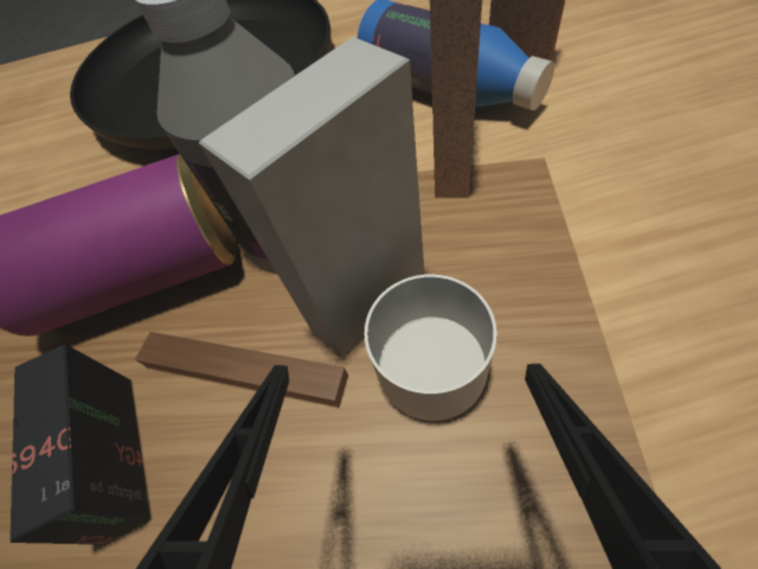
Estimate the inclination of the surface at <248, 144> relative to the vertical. 90°
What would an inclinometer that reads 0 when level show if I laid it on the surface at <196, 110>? 57°
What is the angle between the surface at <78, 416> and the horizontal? 90°
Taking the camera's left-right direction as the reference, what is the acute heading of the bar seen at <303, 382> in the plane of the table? 13°
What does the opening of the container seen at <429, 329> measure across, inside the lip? 2.1 inches
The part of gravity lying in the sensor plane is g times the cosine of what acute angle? 57°
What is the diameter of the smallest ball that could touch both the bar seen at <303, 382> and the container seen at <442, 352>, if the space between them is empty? 0.6 inches
